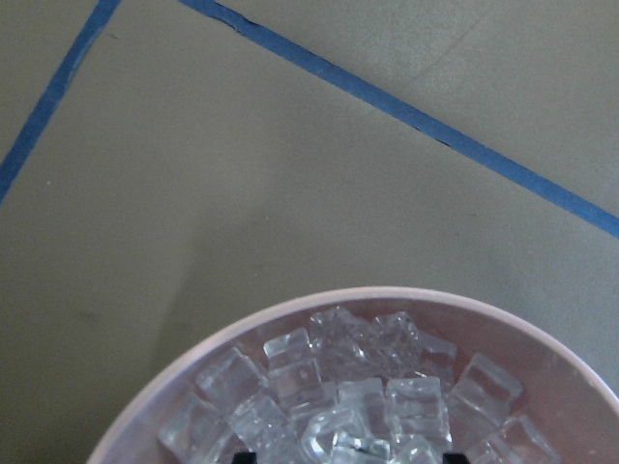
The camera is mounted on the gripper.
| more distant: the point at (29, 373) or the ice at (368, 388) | point at (29, 373) |
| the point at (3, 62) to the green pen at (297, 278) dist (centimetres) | No green pen in this image |
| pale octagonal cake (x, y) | Not in the image |
